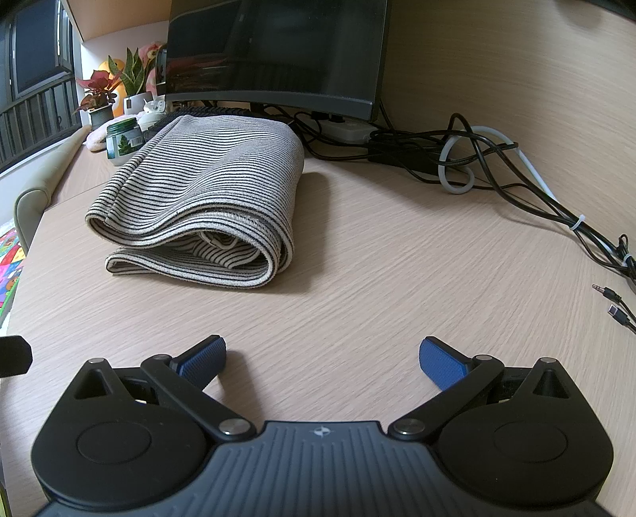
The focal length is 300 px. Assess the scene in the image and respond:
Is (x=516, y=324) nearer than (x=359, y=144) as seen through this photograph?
Yes

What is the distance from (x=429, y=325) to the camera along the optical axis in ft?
0.54

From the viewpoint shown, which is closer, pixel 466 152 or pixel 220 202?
pixel 220 202

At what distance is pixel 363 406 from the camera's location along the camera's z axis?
12.8 centimetres

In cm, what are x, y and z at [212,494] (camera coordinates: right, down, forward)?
(-1.8, 3.6, 3.7)

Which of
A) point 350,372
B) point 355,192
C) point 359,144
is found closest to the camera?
point 350,372

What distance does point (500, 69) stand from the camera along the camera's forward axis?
248 mm

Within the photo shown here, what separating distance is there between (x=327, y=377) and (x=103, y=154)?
2.353 ft

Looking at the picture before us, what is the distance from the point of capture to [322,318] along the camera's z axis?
17.1 cm

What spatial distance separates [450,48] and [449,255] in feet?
0.96

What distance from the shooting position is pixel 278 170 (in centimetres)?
20.6

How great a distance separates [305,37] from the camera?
221 millimetres

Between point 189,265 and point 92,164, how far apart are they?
0.54 m

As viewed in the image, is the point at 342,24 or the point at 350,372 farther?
the point at 342,24

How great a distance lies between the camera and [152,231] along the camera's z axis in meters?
0.18

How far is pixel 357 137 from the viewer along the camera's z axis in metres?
0.42

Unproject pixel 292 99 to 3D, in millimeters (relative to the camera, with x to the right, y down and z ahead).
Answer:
(-32, -179, 269)

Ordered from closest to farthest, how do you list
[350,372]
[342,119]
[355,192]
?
[350,372], [355,192], [342,119]

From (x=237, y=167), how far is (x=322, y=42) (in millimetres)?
147

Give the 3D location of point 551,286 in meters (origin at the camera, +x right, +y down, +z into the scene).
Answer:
(0.185, 0.011, 0.191)

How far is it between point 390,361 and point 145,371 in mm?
116

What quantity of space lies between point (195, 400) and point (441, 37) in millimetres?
444

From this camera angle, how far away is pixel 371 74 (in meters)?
0.19
